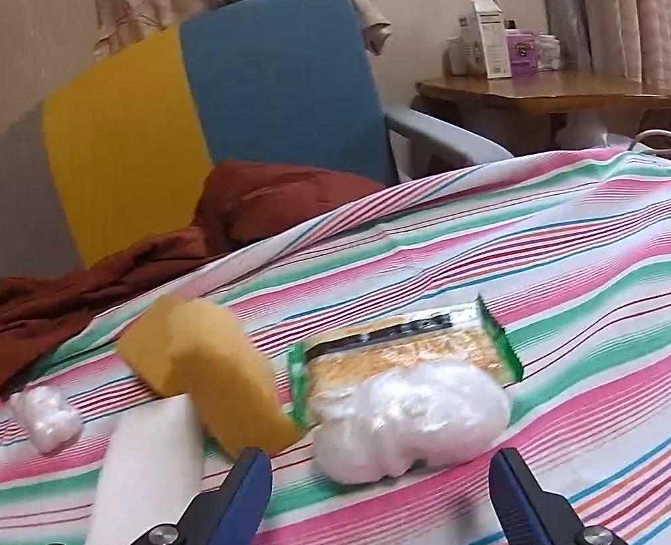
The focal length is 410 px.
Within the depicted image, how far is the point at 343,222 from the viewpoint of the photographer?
336 millimetres

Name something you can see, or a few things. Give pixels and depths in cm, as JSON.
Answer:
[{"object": "foam block", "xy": [146, 472], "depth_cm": 16.4}, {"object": "green-edged snack packet", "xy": [407, 348], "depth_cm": 19.0}]

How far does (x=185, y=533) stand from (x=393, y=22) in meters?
1.27

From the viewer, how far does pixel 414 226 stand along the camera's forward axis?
0.33m

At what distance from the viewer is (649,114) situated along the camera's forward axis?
0.76 meters

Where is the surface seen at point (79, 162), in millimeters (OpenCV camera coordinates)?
(-588, -276, 793)

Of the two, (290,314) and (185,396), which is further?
(290,314)

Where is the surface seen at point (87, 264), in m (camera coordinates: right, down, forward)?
(-0.596, -0.042, 0.862)

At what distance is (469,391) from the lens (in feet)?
0.48

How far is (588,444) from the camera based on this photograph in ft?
0.44

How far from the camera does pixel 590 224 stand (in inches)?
10.83

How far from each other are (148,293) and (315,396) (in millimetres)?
227

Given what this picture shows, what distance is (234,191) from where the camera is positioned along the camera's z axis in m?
0.56

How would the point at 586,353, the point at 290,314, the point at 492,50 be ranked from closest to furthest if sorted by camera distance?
the point at 586,353, the point at 290,314, the point at 492,50

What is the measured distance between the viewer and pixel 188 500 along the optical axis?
0.492ft

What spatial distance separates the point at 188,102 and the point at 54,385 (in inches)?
27.26

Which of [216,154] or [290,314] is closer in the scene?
[290,314]

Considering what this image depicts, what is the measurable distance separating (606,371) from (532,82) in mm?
893
